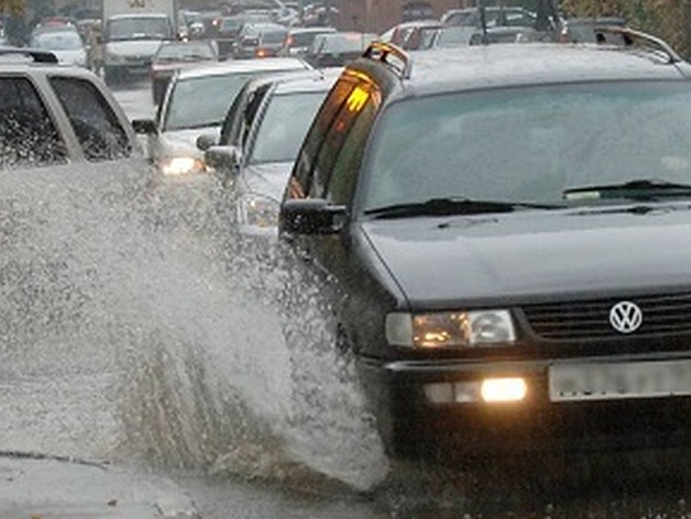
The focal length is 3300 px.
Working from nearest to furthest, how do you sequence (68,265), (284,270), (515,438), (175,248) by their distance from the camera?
(515,438), (284,270), (175,248), (68,265)

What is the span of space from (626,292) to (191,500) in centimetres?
166

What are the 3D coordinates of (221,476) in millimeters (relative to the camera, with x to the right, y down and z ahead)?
(-457, 796, 12124)

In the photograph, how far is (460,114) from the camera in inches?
503

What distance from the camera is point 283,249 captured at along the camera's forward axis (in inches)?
530

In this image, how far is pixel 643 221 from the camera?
11738mm

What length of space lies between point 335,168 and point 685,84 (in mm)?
1454

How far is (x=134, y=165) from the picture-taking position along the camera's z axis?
20.2 m

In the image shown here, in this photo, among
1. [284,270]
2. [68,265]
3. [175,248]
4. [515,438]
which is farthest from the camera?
[68,265]

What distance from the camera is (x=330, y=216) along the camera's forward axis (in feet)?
40.0

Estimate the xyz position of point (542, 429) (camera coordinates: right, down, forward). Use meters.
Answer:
(0.66, 0.56, 11.01)

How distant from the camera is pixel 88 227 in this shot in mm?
18456

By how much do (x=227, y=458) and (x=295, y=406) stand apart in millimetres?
323

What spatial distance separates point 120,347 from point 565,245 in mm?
3428

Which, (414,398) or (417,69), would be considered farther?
(417,69)

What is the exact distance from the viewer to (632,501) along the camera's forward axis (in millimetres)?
11105

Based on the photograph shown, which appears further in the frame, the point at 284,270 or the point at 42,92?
the point at 42,92

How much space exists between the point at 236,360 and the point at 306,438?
2.60ft

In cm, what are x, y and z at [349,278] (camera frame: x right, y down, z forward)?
(2, 7, 1181)

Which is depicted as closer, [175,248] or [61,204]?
[175,248]

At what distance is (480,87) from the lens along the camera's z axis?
1291cm

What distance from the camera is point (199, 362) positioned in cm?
1279

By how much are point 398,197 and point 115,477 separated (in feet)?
5.02
